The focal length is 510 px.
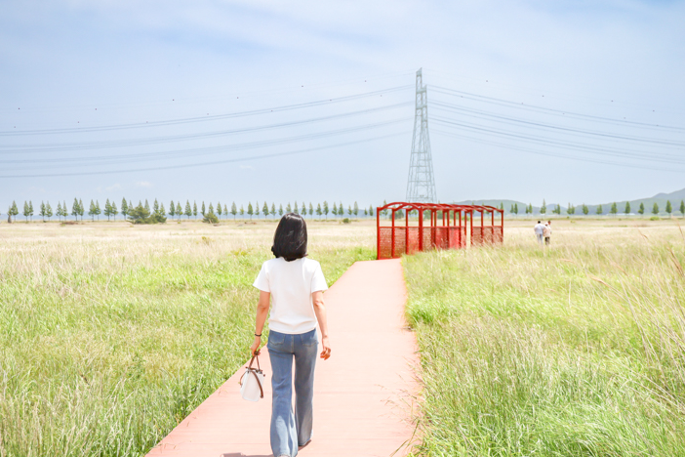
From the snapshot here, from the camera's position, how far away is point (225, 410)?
18.6 feet

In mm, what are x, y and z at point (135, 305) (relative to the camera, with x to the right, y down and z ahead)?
(-4732, 1778, 11893)

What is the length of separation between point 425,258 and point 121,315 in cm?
1304

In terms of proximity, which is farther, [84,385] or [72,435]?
[84,385]

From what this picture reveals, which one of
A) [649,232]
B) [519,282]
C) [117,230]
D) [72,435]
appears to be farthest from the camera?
[117,230]

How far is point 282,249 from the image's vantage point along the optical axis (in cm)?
439

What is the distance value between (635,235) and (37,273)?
41.5 meters

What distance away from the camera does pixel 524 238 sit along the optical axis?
41529 mm

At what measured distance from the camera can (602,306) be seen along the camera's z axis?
327 inches

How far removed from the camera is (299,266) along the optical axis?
14.5 ft

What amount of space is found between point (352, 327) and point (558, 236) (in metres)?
41.8

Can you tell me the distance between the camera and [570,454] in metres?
3.49

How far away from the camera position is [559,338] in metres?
6.85

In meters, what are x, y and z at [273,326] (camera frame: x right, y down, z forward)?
(-0.59, 0.86, 4.44)

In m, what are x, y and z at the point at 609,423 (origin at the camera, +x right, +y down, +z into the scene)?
(1.97, 1.44, 3.58)

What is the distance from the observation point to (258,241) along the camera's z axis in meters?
41.5

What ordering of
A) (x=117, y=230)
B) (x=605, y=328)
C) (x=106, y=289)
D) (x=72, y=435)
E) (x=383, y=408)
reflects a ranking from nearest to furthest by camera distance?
(x=72, y=435)
(x=383, y=408)
(x=605, y=328)
(x=106, y=289)
(x=117, y=230)

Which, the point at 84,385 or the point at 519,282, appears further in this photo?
the point at 519,282

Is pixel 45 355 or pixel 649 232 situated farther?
pixel 649 232

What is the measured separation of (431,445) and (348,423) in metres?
1.23

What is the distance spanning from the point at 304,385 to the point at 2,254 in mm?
21304

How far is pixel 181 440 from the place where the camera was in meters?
4.82

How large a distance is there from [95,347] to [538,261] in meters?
12.8
